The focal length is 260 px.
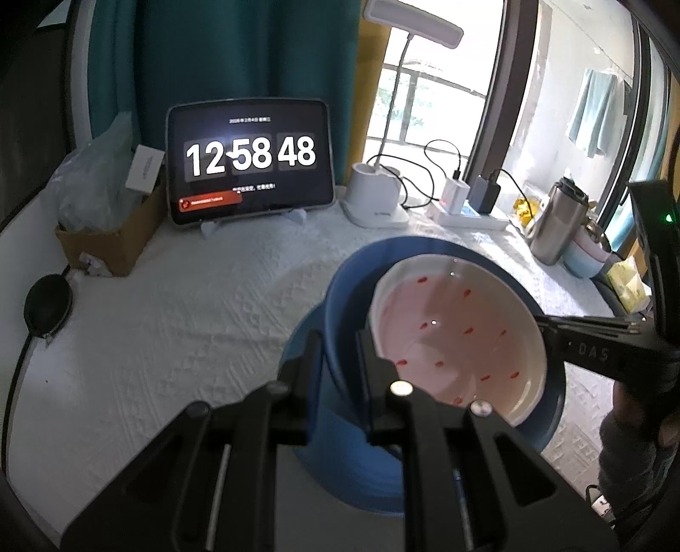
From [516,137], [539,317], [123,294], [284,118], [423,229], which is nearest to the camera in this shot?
[539,317]

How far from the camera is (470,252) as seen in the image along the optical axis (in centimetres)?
19.1

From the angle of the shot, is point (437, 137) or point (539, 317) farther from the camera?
point (437, 137)

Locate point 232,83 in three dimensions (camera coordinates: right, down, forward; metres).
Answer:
(-0.158, -0.285, 0.290)

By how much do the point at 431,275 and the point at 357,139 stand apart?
1.079ft

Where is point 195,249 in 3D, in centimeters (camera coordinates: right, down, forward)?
(-18.0, -3.1, 29.3)

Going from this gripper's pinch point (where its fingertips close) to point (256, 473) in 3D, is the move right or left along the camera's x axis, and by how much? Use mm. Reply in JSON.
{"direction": "left", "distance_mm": 18}

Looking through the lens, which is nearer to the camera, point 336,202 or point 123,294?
point 123,294

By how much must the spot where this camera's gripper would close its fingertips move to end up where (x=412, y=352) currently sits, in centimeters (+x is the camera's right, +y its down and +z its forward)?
(5.3, 2.1, 4.3)

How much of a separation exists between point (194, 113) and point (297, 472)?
0.419m

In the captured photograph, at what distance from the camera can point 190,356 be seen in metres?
0.192

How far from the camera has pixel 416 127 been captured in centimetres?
179.8

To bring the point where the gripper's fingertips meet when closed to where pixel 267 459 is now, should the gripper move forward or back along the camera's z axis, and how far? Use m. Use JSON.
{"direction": "back", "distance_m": 0.079}

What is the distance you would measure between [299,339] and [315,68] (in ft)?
1.218

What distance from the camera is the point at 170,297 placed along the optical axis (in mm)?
233

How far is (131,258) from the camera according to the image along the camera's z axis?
0.242 meters

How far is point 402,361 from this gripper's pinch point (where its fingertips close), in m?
0.062

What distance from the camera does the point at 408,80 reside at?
4.956 feet

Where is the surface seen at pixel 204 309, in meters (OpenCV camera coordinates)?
(-0.132, 0.035, 0.231)

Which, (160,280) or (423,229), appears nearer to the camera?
(160,280)

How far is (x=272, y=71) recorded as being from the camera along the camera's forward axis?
299 millimetres

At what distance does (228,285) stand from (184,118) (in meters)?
0.245

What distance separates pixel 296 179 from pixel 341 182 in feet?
0.382

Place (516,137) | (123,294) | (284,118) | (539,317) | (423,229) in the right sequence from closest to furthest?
(539,317)
(123,294)
(284,118)
(423,229)
(516,137)

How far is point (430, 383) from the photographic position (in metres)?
0.158

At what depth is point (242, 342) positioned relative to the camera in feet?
0.703

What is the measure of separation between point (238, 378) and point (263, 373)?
2.2cm
